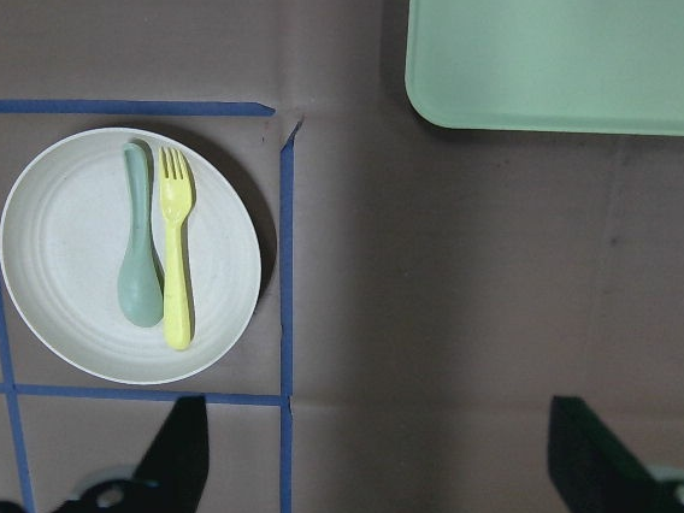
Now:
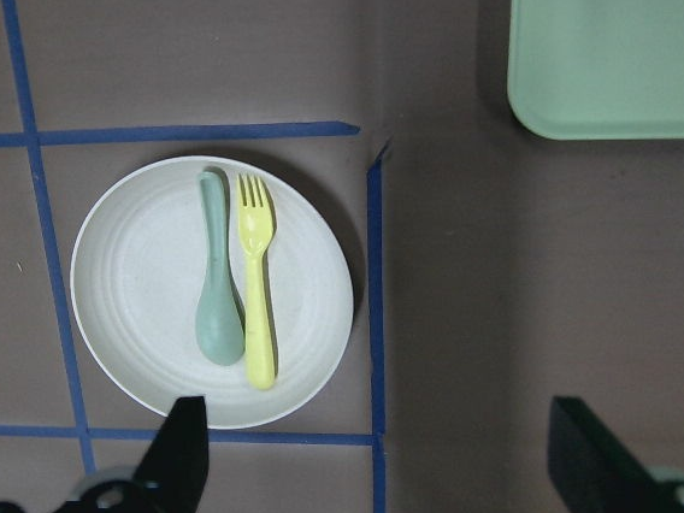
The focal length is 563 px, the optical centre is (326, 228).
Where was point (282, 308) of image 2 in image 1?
[200, 275]
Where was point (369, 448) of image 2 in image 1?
[277, 409]
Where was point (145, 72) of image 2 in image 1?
[77, 48]
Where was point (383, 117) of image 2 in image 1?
[295, 101]
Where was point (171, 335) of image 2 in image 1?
[96, 297]
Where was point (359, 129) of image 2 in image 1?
[274, 111]
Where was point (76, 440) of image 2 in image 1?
[3, 395]
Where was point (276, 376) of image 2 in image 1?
[192, 338]
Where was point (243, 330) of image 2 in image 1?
[162, 294]
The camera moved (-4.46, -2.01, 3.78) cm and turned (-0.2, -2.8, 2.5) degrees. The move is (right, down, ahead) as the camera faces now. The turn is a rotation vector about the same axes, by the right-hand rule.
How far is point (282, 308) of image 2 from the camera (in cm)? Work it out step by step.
In image 1: (200, 275)
Lens distortion: small
Without the rotation = (200, 275) rotated by (0.2, 2.8, -2.5) degrees = (231, 277)
Parallax in x = 231 - 282 = -51 px
Pixels from centre = 231 - 326 = -95 px
Depth = (focal length * move right - pixels from centre * move ahead) / parallax = (563 * (-4.46) - (-95) * 3.78) / (-51) = (-2510.98 - (-359.1)) / (-51) = -2151.88 / (-51) = 42.2 cm
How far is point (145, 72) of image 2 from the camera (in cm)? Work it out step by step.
In image 1: (77, 48)
Lens distortion: small
Without the rotation = (77, 48) rotated by (0.2, 2.8, -2.5) degrees = (102, 60)
Parallax in x = 102 - 145 = -43 px
Pixels from centre = 102 - 326 = -224 px
Depth = (focal length * move right - pixels from centre * move ahead) / parallax = (563 * (-4.46) - (-224) * 3.78) / (-43) = (-2510.98 - (-846.72)) / (-43) = -1664.26 / (-43) = 38.7 cm
